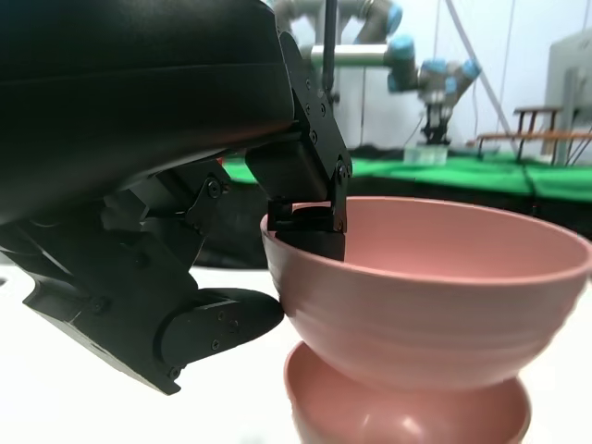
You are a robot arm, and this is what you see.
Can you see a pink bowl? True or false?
True.
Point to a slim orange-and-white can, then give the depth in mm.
This image doesn't seem to have a slim orange-and-white can in it.
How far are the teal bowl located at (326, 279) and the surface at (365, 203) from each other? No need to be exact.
I don't see the teal bowl anywhere in the frame.
